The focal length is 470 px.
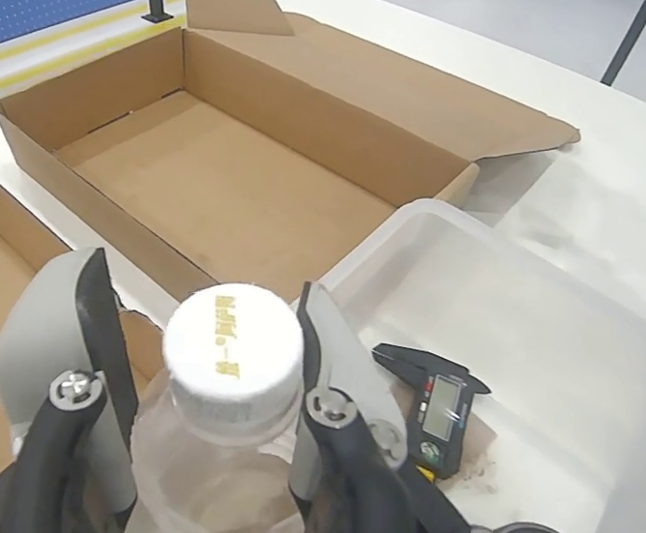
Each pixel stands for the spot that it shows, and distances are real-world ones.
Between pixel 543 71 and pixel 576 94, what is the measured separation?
0.191 feet

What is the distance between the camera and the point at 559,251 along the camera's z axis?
1.417ft

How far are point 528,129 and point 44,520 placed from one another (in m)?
0.569

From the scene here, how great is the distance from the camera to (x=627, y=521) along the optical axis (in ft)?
0.886

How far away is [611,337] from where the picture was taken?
260 millimetres

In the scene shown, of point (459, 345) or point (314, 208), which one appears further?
point (314, 208)

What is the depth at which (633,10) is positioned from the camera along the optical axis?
3468mm

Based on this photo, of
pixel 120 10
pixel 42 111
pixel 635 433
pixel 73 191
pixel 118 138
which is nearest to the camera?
pixel 635 433

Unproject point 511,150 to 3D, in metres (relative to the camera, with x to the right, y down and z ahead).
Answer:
(0.139, -0.088, 0.395)

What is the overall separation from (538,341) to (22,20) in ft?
8.463

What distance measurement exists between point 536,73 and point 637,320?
50.5 cm

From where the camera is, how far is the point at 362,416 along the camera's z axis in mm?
95

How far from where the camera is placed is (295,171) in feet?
1.430

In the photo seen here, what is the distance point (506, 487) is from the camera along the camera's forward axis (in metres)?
0.283

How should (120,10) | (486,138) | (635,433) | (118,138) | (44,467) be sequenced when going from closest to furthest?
(44,467), (635,433), (118,138), (486,138), (120,10)

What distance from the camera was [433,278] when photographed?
311mm

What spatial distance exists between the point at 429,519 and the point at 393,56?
626 millimetres

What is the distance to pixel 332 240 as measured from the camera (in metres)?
0.385

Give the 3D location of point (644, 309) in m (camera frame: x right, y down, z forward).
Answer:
(0.243, 0.033, 0.408)

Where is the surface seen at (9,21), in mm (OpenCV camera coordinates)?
(-1439, -1170, 1906)

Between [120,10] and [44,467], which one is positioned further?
[120,10]

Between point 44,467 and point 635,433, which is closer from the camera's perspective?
point 44,467

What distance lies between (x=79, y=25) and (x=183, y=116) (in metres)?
2.467
